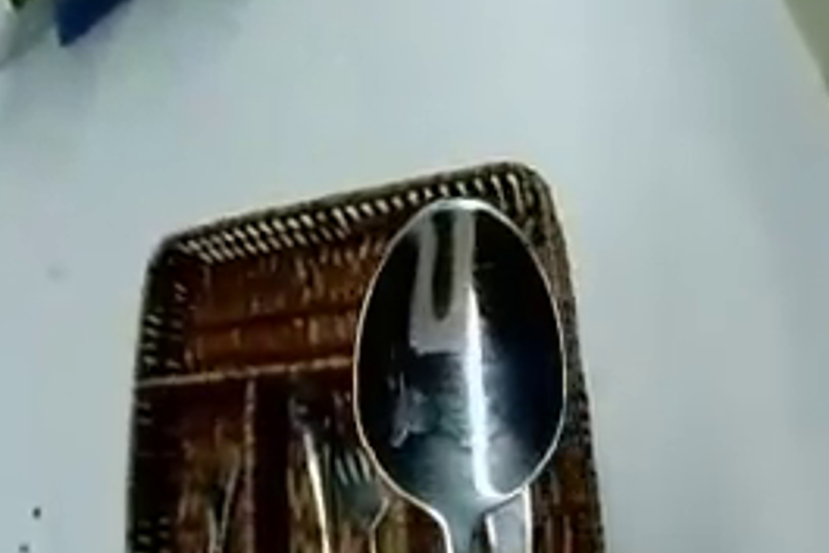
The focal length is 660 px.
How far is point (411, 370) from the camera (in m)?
0.12
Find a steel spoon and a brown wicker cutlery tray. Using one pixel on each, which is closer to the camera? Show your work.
Steel spoon: pixel (458, 385), depth ≈ 12.1 cm
Brown wicker cutlery tray: pixel (201, 385), depth ≈ 35.5 cm
Depths: 12.1 < 35.5
Answer: steel spoon
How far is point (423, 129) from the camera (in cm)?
43.6
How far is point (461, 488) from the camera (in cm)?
11.7
